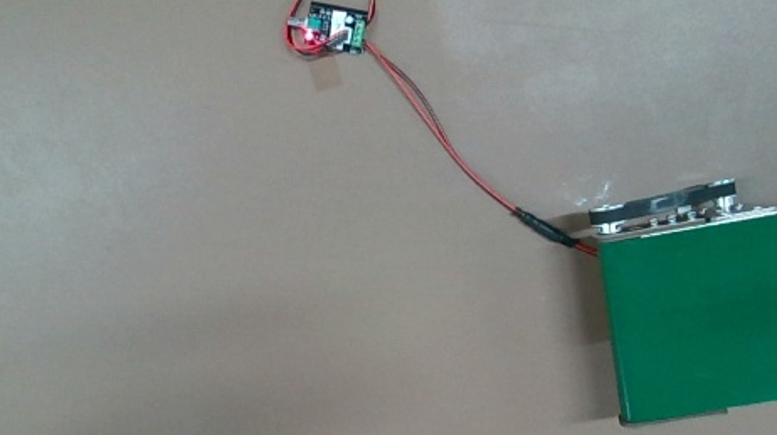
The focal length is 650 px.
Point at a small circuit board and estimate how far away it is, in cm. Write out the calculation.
Pixel: (335, 22)
Edge pixels: (306, 22), (364, 33)
Apparent size = √((364 - 306)² + (33 - 22)²) = 59 px
True size ≈ 4.9 cm
Distance from the camera = focal length × true size / apparent size = 650 × 4.9 / 59 = 54.0 cm
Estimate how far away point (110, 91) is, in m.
0.57
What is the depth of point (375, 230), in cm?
57.5
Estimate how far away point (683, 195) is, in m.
0.51
